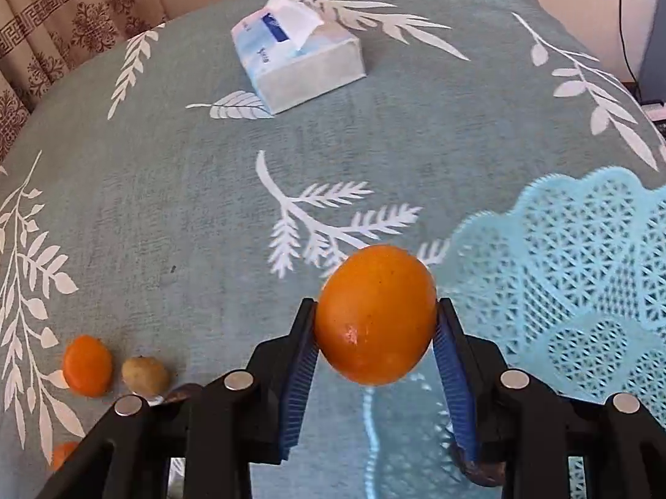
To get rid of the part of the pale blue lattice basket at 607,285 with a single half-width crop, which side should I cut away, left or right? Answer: right
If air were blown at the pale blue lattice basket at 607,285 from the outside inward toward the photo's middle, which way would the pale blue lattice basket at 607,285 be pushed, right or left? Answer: left
